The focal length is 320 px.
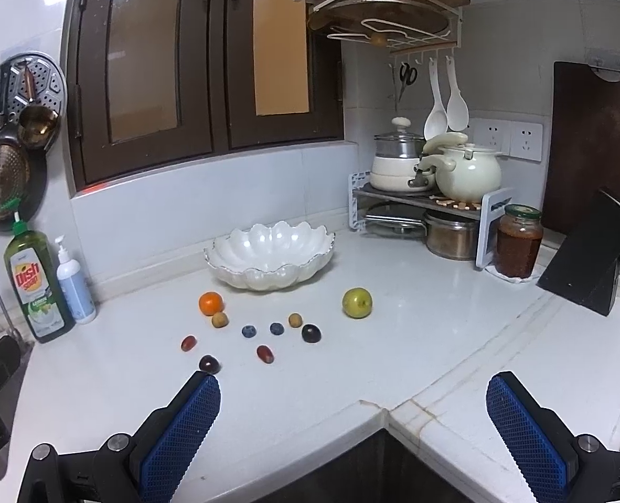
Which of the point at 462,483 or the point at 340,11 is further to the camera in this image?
the point at 340,11

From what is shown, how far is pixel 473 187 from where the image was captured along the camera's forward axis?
618 millimetres

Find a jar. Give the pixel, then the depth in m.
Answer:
[519, 241], 0.542 m

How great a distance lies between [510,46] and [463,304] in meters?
0.611

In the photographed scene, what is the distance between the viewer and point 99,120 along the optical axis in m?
0.603

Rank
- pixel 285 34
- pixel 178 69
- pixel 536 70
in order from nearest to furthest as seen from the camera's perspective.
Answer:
pixel 536 70
pixel 178 69
pixel 285 34

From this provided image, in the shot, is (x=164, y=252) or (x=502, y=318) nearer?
(x=502, y=318)

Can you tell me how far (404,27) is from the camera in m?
0.540

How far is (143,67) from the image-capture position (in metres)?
0.626

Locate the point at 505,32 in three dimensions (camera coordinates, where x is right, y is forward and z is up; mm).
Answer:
(428, 523, 533)

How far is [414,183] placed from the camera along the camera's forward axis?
738 millimetres

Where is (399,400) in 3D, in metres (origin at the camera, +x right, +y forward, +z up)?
(0.104, 0.344, -0.176)

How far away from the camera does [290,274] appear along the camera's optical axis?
584 mm

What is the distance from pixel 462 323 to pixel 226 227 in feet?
1.904

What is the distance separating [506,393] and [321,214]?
843mm

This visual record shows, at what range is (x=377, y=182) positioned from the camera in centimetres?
79.0

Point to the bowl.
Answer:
(270, 253)

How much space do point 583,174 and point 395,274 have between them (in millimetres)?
467

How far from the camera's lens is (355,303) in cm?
49.8
